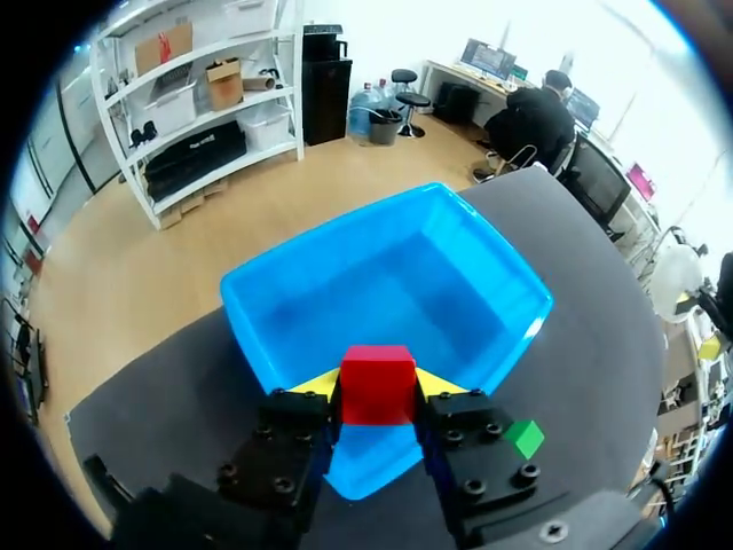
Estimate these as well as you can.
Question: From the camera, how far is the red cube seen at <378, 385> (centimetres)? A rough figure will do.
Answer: 10 centimetres

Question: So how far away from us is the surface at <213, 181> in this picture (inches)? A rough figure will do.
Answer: 47 inches

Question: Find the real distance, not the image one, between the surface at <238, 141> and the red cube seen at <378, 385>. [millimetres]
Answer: 1616 millimetres

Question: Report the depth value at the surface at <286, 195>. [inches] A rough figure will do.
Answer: 50 inches

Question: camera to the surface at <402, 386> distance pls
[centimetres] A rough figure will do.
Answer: 10 centimetres

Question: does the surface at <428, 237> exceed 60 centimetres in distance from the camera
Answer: nope

